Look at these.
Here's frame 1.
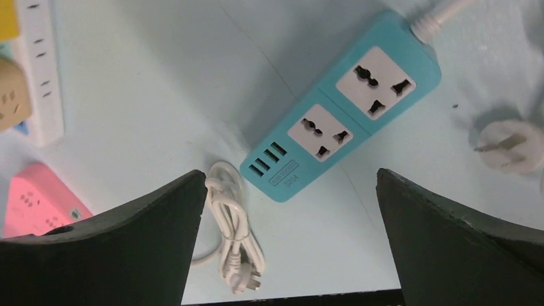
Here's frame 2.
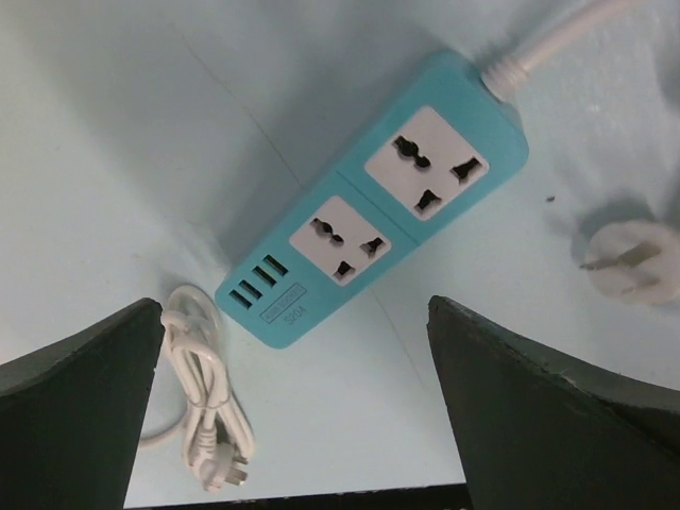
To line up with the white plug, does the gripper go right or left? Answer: Right.
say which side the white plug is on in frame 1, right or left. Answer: Right.
